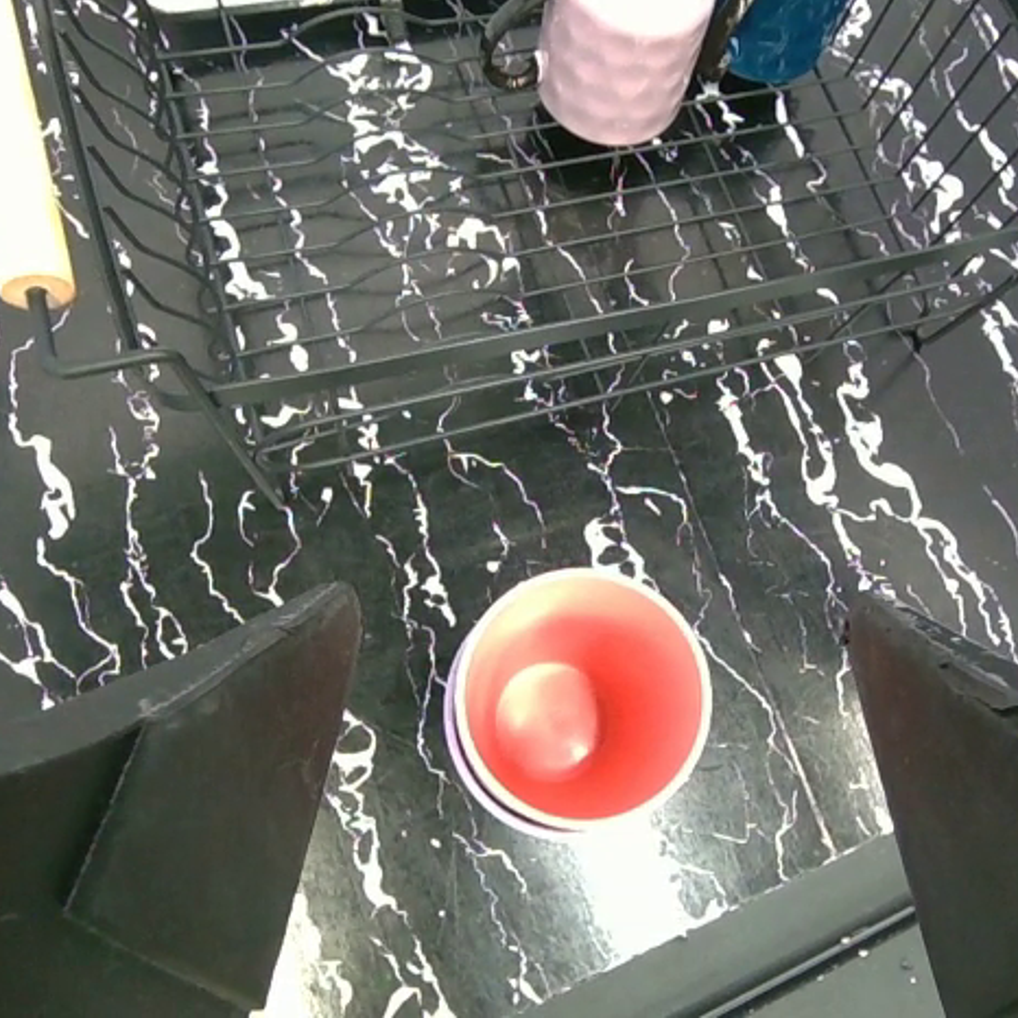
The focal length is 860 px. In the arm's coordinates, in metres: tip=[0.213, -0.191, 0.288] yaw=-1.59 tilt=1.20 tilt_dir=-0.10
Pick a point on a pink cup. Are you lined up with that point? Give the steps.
Pink cup: at (575, 702)
Going straight down, the gripper lands at: (506, 711)
Offset right in the image ≈ 0.029 m
Offset up in the image ≈ 0.005 m
Image right, in the arm's axes = (cos(yaw), sin(yaw)) = (cos(-1.59), sin(-1.59)) = (-0.019, -1.000)
Image up, in the arm's axes = (-sin(yaw), cos(yaw)) = (1.000, -0.019)
Move = offset right × image right + offset up × image up = 0.029 × (-0.019, -1.000) + 0.005 × (1.000, -0.019) = (0.004, -0.029) m
Goal = tip + move = (0.213, -0.191) + (0.004, -0.029) = (0.217, -0.220) m
Distance to move = √(0.004² + (-0.029)²) = 0.029 m
Lined up (within 0.02 m)? 0.029 ≥ 0.02, so no
